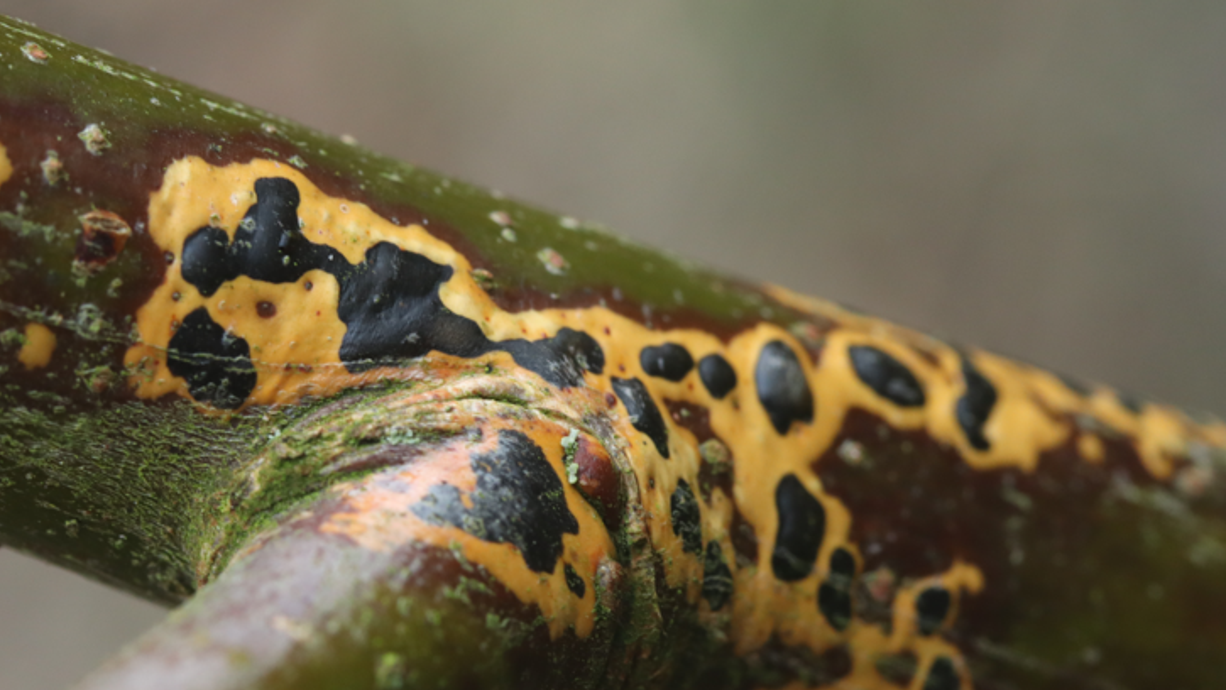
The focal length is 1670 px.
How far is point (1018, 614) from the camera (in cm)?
12.3
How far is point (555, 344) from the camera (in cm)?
10.6
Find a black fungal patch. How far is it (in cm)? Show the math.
Position in the image: (371, 293)
Edges: (198, 229), (601, 371)
Size in the image = sqrt((601 - 198)^2 + (371 - 229)^2) = 427 px
Real size: about 2.6 cm
Depth = focal length * real size / size in the image = 1670 * 2.6 / 427 = 10.2 cm
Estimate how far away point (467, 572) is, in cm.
9.1
